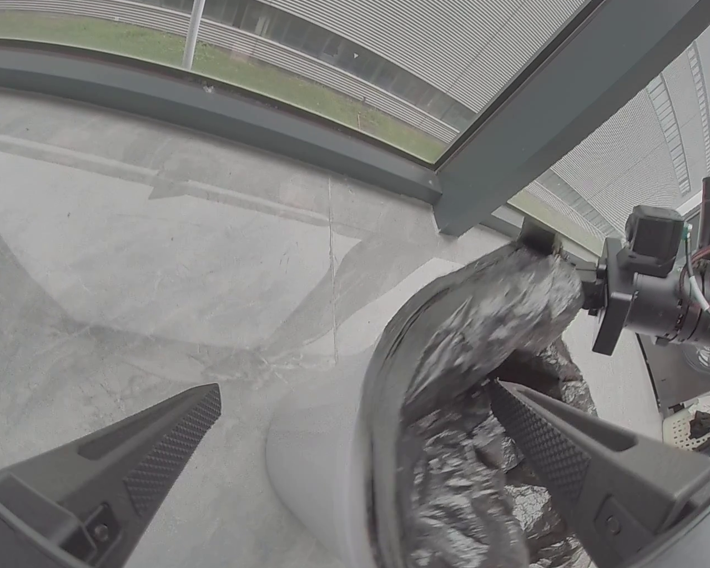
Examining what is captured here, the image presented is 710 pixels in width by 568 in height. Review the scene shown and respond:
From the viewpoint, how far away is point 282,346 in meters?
0.354

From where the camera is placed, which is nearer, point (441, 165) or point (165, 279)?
point (165, 279)

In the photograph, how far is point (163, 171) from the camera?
34.8 cm

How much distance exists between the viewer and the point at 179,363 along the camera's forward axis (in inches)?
11.23

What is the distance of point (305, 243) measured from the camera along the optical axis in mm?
435

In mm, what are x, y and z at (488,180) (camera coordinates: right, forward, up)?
(227, 438, 170)

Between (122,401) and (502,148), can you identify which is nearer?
(122,401)

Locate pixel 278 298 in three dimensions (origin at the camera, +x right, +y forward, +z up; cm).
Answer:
(-10.1, 37.6, -2.1)

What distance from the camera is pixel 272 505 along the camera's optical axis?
0.272 metres

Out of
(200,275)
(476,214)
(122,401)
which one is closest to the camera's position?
(122,401)

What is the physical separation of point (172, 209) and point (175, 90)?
21.1 cm

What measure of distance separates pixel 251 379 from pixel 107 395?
6.21 inches

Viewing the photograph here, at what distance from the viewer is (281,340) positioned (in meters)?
0.355

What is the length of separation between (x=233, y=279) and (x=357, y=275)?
0.634 ft

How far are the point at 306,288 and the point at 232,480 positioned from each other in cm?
25.5

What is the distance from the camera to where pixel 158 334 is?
283 mm

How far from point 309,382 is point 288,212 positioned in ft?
0.842

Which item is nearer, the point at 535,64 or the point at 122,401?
the point at 122,401

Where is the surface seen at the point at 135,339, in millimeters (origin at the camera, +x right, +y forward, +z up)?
(-238, 268, -67)

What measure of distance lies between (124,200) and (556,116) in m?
0.618

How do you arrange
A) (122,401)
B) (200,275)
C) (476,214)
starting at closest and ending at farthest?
(122,401)
(200,275)
(476,214)

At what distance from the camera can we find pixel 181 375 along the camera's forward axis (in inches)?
11.10

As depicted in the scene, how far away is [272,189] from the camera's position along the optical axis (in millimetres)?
441
